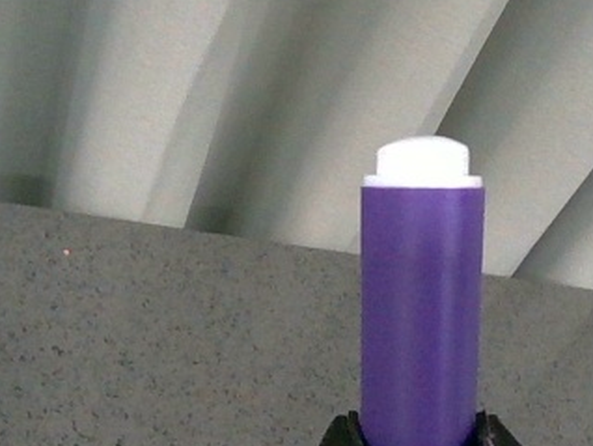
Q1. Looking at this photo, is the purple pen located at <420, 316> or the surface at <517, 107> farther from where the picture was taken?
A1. The surface at <517, 107>.

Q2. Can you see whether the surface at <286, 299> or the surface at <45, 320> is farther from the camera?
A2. The surface at <286, 299>.

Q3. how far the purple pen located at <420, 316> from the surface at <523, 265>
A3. 0.519 metres.

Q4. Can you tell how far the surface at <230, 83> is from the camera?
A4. 0.405 metres.

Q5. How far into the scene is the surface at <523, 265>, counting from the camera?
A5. 0.576 metres.

